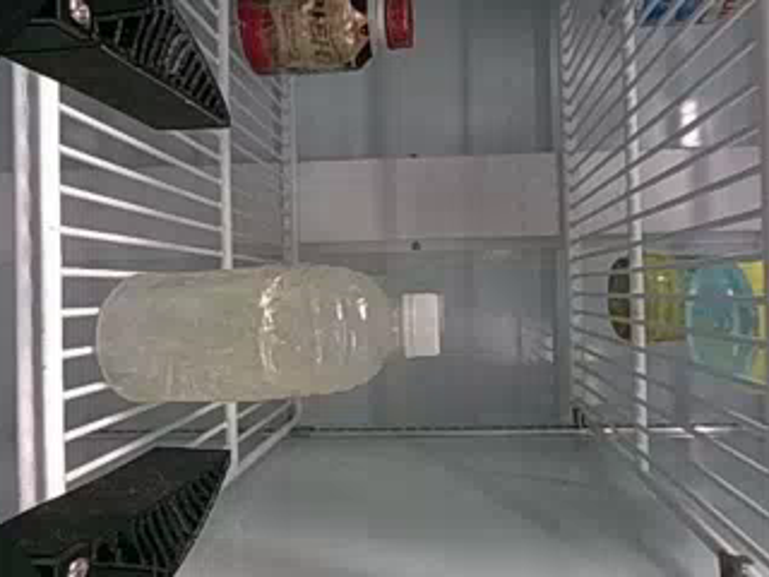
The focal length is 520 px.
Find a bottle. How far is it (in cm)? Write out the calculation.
Pixel: (265, 332)
Edge pixels: (99, 337), (437, 330)
Apparent size = √((437 - 99)² + (337 - 330)²) = 338 px
True size ≈ 14.9 cm
Depth = focal length × true size / apparent size = 520 × 14.9 / 338 = 22.9 cm
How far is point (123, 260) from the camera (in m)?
0.540
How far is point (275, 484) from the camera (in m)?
0.382
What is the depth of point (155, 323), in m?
0.224
